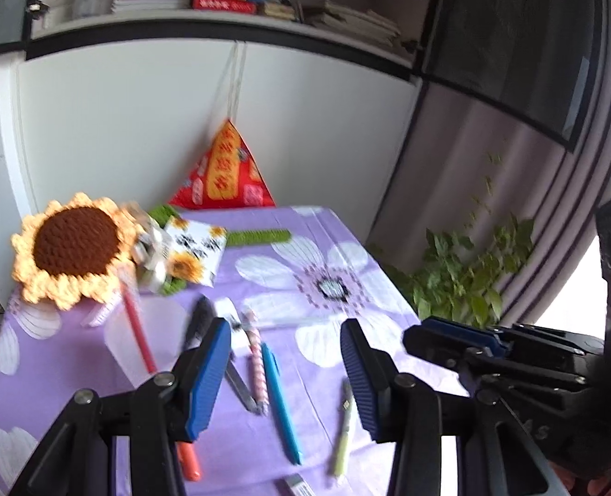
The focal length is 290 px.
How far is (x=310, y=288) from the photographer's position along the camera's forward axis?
1.306ft

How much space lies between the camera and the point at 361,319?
37.2 centimetres

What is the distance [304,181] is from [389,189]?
1.200ft

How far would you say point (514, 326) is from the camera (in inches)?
5.62

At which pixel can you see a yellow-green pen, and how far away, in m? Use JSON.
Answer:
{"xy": [343, 437], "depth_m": 0.235}

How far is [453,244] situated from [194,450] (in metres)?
0.663

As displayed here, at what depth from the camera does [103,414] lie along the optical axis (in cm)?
5.8

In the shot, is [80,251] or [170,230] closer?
[80,251]

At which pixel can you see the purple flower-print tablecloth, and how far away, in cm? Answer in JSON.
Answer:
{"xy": [242, 461], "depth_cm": 19.7}

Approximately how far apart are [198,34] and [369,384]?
652mm

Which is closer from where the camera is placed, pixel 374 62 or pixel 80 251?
pixel 80 251

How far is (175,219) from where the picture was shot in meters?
0.391

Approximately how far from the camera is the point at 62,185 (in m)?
0.471

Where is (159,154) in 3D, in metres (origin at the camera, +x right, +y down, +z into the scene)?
(-0.326, -0.215, 0.558)

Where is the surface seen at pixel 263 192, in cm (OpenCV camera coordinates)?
(-8.2, -11.0, 55.2)

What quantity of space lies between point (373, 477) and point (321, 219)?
1.448ft

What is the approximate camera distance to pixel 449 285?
0.609 metres

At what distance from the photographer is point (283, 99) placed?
0.607 m

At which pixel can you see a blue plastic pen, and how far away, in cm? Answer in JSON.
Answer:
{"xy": [281, 408], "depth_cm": 24.6}

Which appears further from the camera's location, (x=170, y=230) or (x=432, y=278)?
(x=432, y=278)
